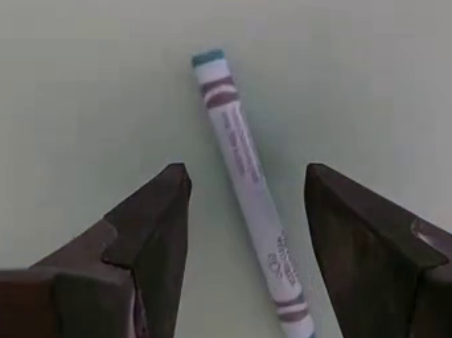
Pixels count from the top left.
Measure the gap from the fingertips to the blue crayon at (246, 169). (in inches) Tell me briefly.
About 0.2 inches from the blue crayon at (246, 169).
